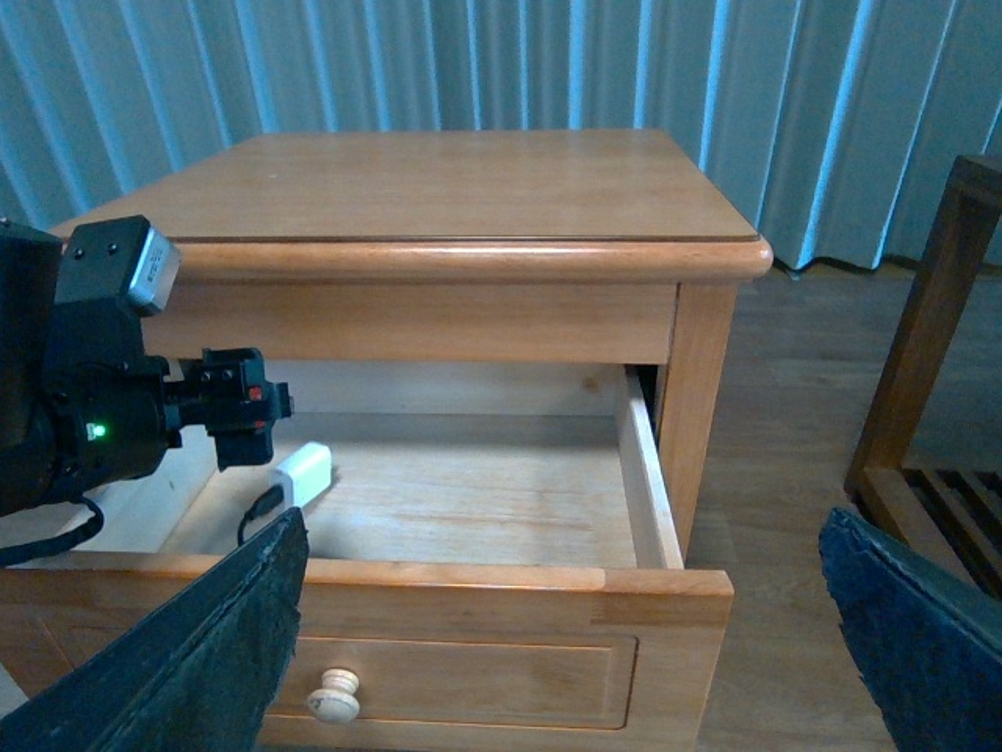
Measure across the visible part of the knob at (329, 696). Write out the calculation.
Actual size ≈ 2.1 cm
Edges: (309, 696), (353, 696)
Size in pixels = 353 - 309 = 44 px
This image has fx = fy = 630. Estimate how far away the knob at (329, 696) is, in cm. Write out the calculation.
Depth = focal length × actual size / size in pixels = 630 × 2.1 / 44 = 30.1 cm
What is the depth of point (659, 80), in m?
1.527
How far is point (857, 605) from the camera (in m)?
0.089
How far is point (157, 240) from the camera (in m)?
0.265
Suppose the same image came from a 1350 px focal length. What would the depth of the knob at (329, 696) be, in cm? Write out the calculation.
Depth = focal length × actual size / size in pixels = 1350 × 2.1 / 44 = 64.4 cm
